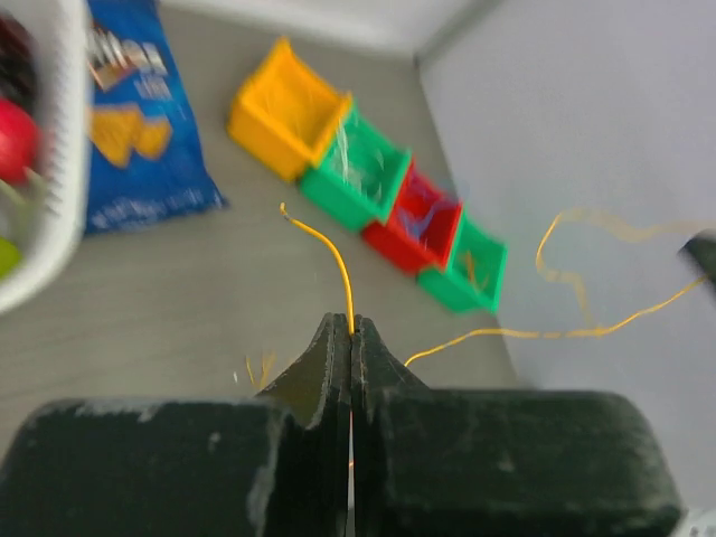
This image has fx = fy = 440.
what is distance between the spot at (320, 250) and the spot at (492, 229)
Give it in cm. Digits only.

40.0

Give an estimate of the distance between the spot at (12, 415) and the spot at (385, 93). Give it in cm. Digits only.

72.0

From where this photo was taken, how far away is the spot at (509, 35)? Give it in cm. Digits only.

79.2

When you look at this picture and think about how far things are from the camera, which would you say is nearer, the spot at (538, 297) or the spot at (12, 415)?

spot at (12, 415)

